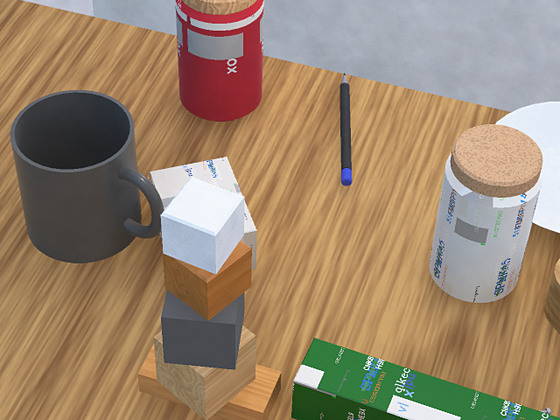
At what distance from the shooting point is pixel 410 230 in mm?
975

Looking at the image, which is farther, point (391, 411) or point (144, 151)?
point (144, 151)

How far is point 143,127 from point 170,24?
1.701 feet

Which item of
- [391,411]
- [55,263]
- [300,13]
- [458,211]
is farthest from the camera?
[300,13]

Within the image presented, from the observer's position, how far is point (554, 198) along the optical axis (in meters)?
0.998

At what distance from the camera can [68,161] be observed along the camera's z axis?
98.1 centimetres

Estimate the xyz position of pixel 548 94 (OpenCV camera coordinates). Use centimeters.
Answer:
(31.4, -13.5, 143.1)

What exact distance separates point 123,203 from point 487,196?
0.273 metres

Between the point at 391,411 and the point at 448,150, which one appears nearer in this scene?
the point at 391,411

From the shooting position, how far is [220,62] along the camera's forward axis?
100.5 cm

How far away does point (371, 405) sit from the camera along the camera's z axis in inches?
31.58

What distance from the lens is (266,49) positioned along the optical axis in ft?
4.990

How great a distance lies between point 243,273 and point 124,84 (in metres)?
0.384

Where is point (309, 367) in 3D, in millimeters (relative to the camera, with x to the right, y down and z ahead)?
(20, 106, 822)

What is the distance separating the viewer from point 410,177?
1.017 meters

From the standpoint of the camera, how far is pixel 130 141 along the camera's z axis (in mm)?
897

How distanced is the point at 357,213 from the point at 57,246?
0.786 ft
